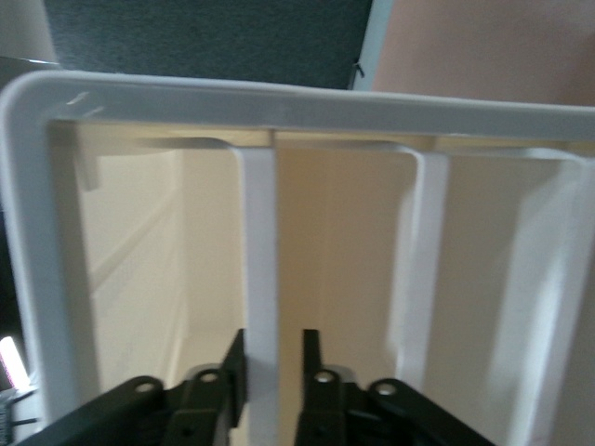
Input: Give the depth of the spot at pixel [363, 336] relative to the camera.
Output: 21.7 cm.
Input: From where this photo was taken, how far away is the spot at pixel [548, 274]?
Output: 16.2 cm.
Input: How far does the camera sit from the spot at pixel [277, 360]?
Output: 13.3 cm.
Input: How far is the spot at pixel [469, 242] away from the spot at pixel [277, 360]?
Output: 11.6 cm.
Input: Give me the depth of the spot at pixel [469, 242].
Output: 18.5 cm.
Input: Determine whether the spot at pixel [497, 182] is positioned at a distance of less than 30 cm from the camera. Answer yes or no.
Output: Yes.
